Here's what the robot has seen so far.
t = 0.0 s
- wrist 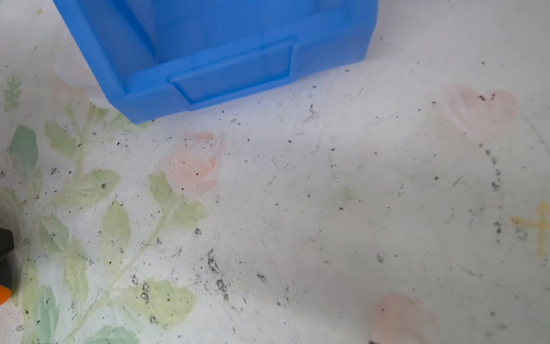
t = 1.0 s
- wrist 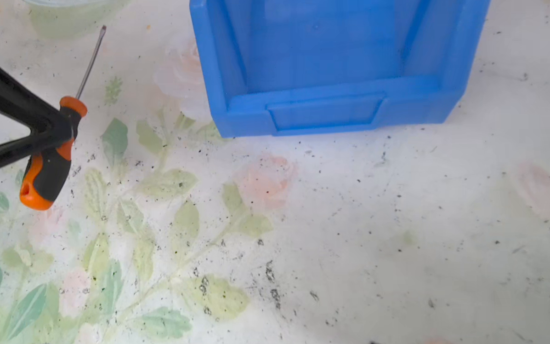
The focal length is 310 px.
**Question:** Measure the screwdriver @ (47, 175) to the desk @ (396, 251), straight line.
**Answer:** 24.6 cm

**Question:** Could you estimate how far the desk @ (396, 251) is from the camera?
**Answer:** 23.0 cm

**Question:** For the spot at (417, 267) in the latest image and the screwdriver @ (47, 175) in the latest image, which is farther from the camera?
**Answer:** The spot at (417, 267) in the latest image

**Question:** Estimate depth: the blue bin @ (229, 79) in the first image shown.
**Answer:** 18.8 cm

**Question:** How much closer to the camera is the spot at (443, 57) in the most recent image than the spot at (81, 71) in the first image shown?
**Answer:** 4.5 cm

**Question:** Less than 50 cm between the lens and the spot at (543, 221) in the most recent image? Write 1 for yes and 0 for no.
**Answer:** 1

